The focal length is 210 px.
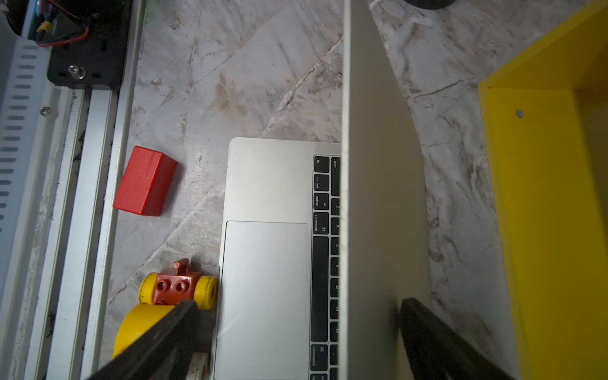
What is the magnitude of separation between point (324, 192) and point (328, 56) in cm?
16.0

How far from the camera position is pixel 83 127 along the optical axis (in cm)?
23.9

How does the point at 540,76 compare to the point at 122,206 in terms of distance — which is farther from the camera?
the point at 540,76

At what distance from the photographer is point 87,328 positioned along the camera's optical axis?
0.20 m

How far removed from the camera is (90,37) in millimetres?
237

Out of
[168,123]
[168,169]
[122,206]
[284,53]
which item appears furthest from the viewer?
[284,53]

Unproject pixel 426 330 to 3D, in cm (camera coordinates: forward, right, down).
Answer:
(8.0, 4.8, 4.9)

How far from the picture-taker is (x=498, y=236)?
24.3cm

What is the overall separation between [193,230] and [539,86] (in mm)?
416

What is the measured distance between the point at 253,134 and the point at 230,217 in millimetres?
90

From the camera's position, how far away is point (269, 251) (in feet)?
0.71

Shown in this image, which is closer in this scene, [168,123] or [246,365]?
[246,365]

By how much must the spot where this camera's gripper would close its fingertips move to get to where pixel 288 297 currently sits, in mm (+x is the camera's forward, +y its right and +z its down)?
(117, -12, 51)

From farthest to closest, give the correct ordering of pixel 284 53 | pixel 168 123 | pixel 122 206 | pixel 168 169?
pixel 284 53, pixel 168 123, pixel 168 169, pixel 122 206

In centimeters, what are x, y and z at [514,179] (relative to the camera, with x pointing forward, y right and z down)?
(24.5, 24.7, -0.9)

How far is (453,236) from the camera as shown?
0.24 m

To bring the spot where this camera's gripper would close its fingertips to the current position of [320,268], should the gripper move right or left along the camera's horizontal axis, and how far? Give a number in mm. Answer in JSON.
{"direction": "right", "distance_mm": 20}

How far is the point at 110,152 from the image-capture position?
0.24 m

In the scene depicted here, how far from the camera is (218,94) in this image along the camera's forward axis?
248 millimetres

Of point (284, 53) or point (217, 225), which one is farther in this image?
point (284, 53)

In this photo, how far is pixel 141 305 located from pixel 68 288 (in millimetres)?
113

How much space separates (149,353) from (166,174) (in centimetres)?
18.7

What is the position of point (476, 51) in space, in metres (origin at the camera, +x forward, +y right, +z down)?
(0.279, 0.232, -0.168)

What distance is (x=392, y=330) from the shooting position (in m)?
0.09

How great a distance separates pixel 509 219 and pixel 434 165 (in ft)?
0.32

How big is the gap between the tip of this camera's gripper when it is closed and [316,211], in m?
0.14

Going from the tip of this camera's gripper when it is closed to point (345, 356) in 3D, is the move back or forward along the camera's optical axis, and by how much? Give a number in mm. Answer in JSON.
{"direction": "back", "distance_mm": 41}
